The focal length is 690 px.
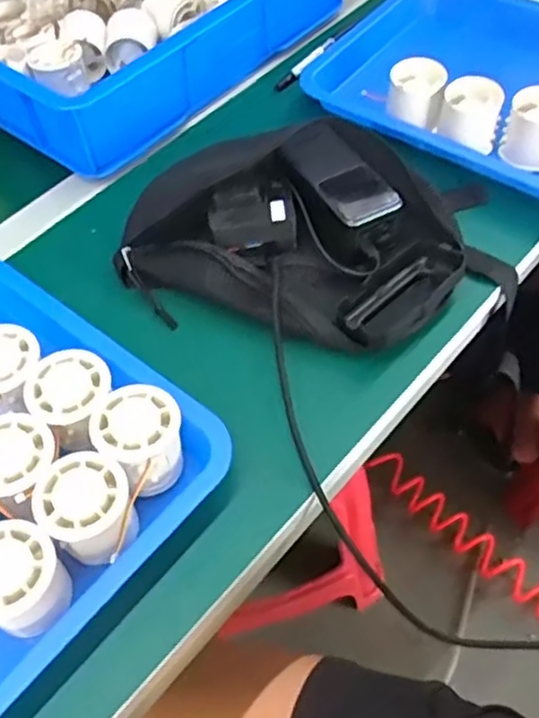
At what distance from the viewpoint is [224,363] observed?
0.54m

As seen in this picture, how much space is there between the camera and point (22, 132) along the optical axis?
69.4 cm

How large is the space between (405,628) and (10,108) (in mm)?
875

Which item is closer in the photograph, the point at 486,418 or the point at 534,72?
the point at 534,72

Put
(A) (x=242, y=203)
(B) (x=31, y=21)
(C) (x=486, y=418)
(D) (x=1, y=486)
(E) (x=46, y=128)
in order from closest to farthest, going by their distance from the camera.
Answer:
(D) (x=1, y=486), (A) (x=242, y=203), (E) (x=46, y=128), (B) (x=31, y=21), (C) (x=486, y=418)

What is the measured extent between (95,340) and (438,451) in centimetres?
81.7

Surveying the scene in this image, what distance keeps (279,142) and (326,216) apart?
0.258 ft

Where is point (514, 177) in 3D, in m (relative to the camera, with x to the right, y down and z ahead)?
(0.217, -0.161, 0.626)

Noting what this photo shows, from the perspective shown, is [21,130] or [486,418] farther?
[486,418]

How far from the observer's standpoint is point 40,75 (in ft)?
2.28

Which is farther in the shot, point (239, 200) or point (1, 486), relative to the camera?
point (239, 200)

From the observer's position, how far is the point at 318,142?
0.61m

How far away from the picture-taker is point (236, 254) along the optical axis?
574mm

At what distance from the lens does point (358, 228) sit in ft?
1.85

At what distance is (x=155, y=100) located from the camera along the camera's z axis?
2.203ft

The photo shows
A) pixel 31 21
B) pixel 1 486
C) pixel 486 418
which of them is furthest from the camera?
pixel 486 418

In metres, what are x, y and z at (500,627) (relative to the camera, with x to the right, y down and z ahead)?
(0.354, 0.411, 1.064)

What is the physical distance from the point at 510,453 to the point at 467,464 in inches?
3.06

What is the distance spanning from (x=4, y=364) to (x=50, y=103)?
26.5cm

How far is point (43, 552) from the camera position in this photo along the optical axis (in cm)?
39.9

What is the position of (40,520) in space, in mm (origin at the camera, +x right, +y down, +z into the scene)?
(-138, 97, 412)

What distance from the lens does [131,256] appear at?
0.58 m

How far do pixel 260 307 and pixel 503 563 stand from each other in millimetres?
810
